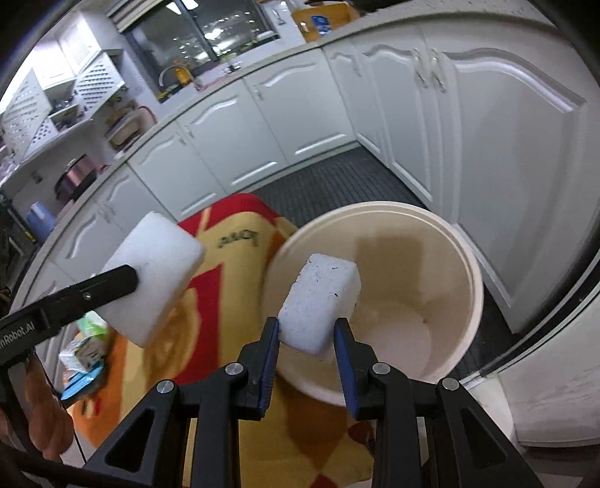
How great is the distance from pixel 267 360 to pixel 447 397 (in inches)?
2.73

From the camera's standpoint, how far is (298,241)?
1.090ft

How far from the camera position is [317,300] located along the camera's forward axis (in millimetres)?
129

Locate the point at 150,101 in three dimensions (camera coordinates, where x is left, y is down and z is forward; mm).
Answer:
(1232, -1342, 1205)

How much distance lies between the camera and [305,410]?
0.724ft

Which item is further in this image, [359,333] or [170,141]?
[170,141]

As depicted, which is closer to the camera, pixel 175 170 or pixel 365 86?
pixel 365 86

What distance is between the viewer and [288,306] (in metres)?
0.131

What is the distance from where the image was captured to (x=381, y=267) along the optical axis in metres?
0.385

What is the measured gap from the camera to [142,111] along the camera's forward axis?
4.045 feet

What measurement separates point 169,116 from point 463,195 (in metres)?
1.463

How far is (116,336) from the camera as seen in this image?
0.265 metres

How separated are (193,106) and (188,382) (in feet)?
4.547

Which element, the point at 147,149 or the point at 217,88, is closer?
the point at 217,88

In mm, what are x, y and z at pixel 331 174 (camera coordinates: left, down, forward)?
(-168, -532, 1250)

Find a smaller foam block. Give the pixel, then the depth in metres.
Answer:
[319,304], 0.127 metres

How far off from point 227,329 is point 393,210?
10.13 inches

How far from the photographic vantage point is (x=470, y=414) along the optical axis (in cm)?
4.8

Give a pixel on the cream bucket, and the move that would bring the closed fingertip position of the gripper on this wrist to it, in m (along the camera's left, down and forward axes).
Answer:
(461, 263), offset (-0.184, -0.041, 0.093)
